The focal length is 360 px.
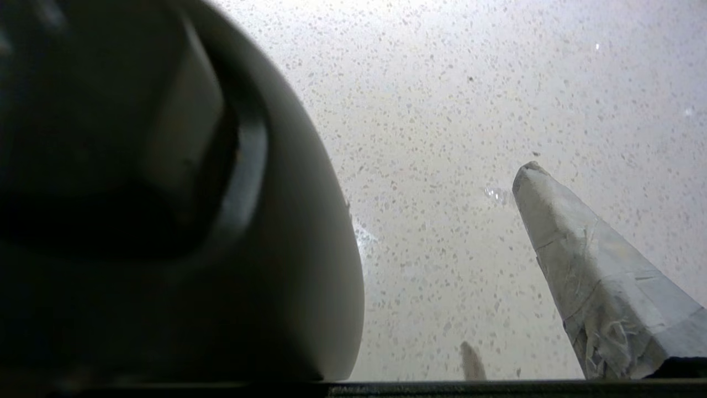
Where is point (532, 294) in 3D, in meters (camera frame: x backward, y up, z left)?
(-0.216, -0.057, -0.108)

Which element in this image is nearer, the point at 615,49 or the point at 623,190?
the point at 623,190

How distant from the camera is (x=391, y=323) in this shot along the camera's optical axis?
20.9 centimetres

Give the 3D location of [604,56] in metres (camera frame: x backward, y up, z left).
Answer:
(-0.304, 0.126, -0.215)

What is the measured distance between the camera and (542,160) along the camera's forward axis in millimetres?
257

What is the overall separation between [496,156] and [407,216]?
0.273 ft

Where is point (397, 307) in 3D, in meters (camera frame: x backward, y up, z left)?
(-0.212, -0.063, -0.025)

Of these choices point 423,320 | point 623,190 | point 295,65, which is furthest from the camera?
point 295,65

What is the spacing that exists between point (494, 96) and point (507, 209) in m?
0.099

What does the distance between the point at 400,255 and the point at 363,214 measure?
3.7 cm

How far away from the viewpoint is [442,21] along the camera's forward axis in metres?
0.320

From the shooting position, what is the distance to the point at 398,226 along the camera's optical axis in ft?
0.771

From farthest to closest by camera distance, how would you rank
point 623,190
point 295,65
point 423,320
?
point 295,65
point 623,190
point 423,320

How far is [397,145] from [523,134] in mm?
96

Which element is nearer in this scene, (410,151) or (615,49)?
(410,151)

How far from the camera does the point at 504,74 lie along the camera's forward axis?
0.962 feet

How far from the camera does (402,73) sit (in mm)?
293

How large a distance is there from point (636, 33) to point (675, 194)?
162 millimetres

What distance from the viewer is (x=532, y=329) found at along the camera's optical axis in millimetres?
208

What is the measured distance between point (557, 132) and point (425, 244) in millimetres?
140

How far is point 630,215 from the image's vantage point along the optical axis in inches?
9.47

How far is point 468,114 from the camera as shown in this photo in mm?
275
